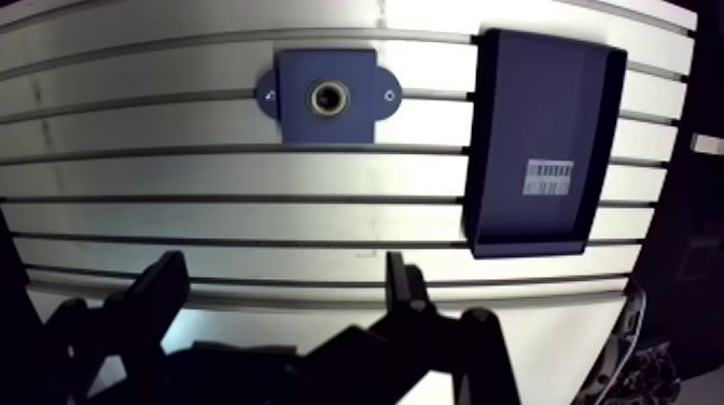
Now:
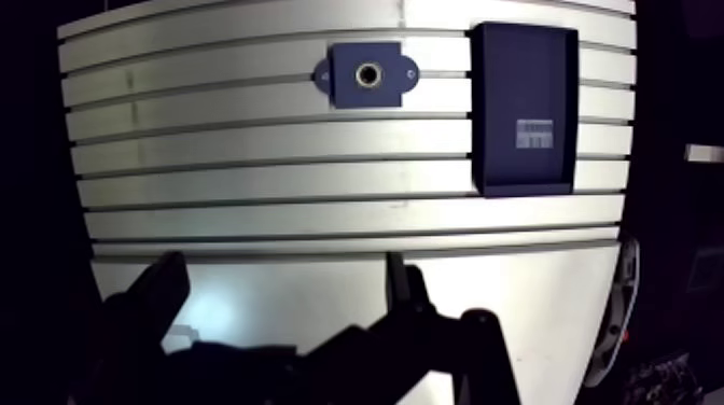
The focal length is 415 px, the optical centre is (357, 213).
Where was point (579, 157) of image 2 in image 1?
[600, 205]
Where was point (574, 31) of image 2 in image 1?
[622, 51]
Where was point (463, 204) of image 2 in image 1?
[447, 254]
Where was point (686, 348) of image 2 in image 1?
[670, 334]
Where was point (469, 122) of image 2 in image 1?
[464, 159]
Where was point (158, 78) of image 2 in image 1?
[69, 91]
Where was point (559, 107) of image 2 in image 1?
[585, 146]
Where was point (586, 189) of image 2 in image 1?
[601, 239]
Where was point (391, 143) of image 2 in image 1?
[359, 183]
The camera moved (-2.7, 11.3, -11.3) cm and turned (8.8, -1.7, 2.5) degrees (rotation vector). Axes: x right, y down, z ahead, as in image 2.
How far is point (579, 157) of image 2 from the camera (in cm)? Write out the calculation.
Match in image 1: (600, 205)
Lens distortion: too large to triangulate
Estimated depth ≈ 49.5 cm
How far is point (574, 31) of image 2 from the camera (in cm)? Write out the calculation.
Match in image 1: (622, 51)
Lens distortion: too large to triangulate
Estimated depth ≈ 41.1 cm
